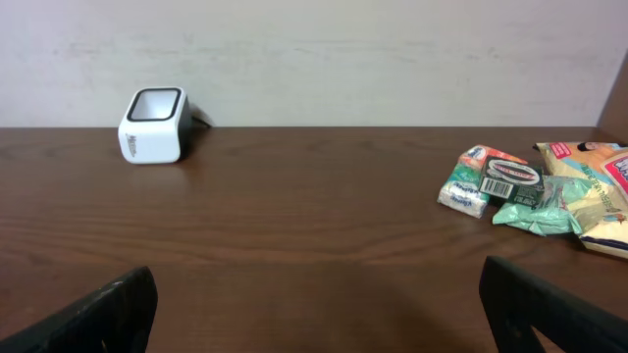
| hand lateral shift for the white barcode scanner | left by 23 cm |
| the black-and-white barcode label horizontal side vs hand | right |
